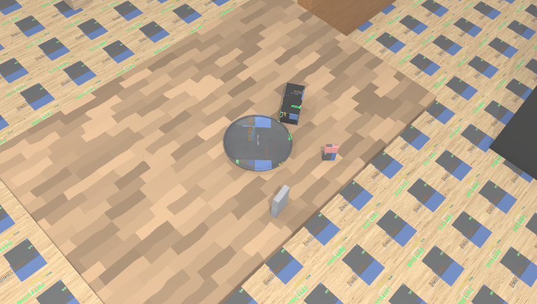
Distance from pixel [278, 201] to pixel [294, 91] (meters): 0.323
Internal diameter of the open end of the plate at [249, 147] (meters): 0.153
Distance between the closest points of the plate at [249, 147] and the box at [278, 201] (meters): 0.075
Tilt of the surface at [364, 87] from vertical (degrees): 90
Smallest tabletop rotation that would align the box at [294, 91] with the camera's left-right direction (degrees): 79
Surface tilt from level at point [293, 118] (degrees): 89
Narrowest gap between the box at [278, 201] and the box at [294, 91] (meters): 0.209
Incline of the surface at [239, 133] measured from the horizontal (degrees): 0
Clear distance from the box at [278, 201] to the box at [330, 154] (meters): 0.141
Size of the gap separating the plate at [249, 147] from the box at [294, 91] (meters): 0.005
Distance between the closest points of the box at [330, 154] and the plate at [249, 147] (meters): 0.069
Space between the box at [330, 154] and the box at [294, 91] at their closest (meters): 0.102
